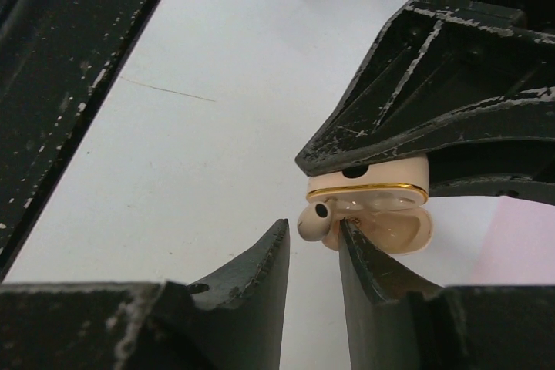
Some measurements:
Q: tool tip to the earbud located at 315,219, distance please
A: Approximately 0.9cm.
